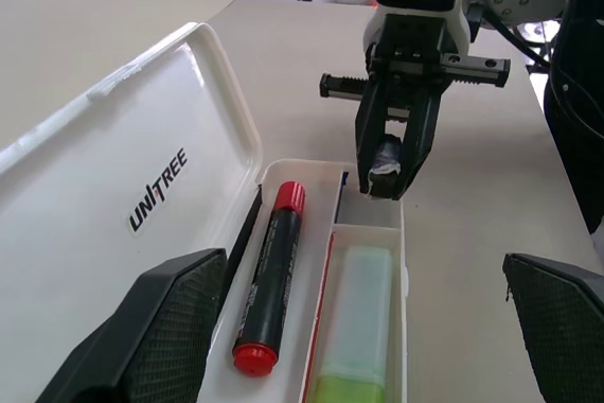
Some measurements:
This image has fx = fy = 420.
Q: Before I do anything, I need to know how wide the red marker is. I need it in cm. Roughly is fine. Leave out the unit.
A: 2
